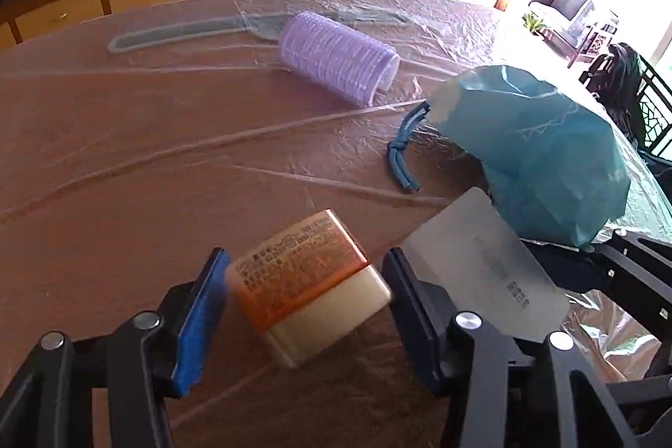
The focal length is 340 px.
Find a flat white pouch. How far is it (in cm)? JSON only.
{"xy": [482, 257], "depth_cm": 11.2}
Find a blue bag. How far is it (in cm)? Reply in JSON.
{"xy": [537, 164], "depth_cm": 13.2}
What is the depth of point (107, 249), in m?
0.127
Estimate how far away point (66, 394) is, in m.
0.045
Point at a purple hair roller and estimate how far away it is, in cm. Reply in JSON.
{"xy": [336, 58], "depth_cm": 18.7}
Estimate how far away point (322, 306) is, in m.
0.080
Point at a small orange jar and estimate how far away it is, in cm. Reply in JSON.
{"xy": [308, 289], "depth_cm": 8.2}
